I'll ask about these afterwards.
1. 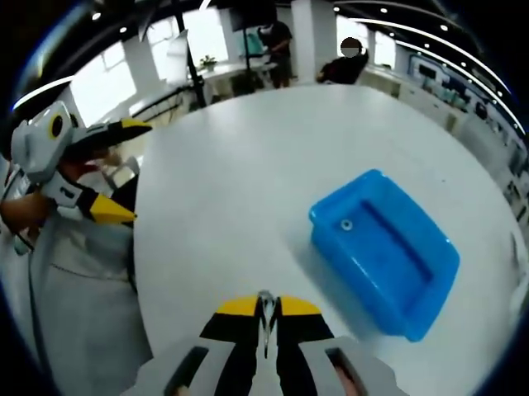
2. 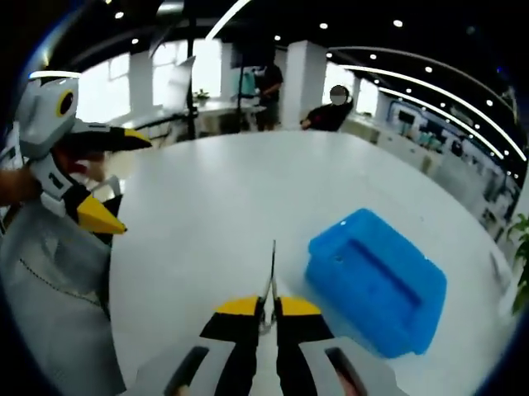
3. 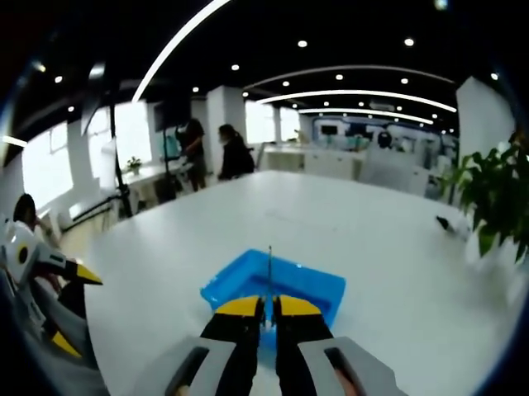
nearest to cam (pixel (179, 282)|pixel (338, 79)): pixel (179, 282)
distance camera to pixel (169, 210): 62.6 cm
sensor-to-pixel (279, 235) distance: 43.8 cm
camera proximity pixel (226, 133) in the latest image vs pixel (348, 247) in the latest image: pixel (348, 247) in the latest image
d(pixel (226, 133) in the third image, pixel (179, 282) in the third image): 182.4 cm
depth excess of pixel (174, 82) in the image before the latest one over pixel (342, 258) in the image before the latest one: 33.5 cm
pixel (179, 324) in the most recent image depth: 20.0 cm
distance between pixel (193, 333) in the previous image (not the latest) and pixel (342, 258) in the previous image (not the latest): 20.0 cm
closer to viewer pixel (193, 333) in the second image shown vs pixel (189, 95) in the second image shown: pixel (193, 333) in the second image shown
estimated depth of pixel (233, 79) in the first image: 196.7 cm
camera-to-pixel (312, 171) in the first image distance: 27.4 cm
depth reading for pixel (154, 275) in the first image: 18.6 cm
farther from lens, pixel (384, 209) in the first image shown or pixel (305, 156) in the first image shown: pixel (305, 156) in the first image shown
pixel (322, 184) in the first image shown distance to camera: 25.5 cm
